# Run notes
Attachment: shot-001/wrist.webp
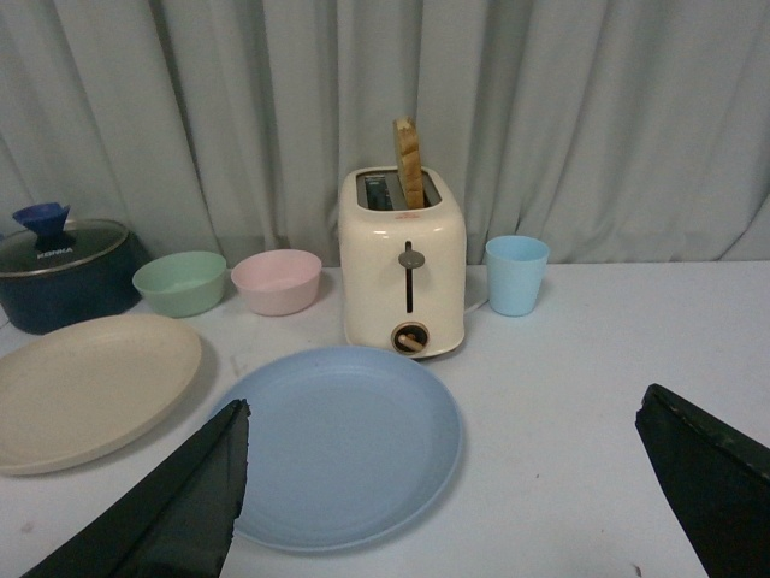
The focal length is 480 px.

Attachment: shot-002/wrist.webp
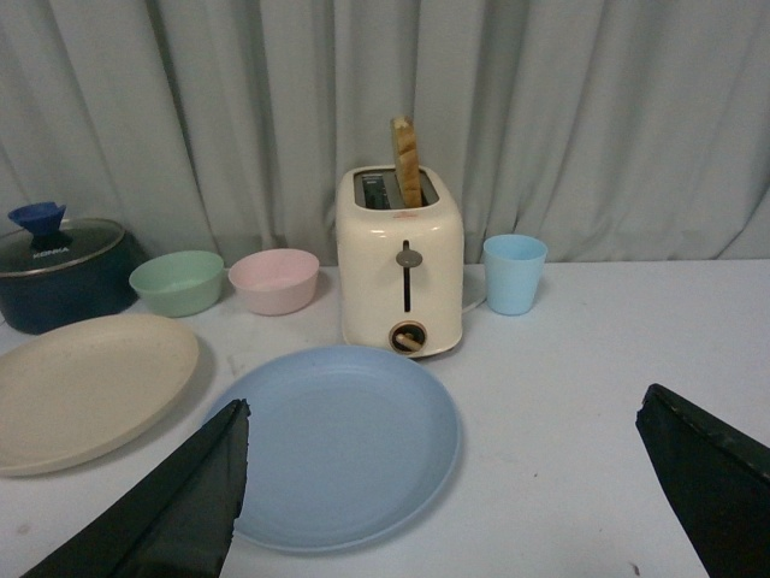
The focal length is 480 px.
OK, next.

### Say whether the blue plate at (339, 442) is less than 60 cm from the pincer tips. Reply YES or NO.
YES

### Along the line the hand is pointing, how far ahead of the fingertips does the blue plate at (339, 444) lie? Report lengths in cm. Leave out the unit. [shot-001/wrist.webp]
22.3

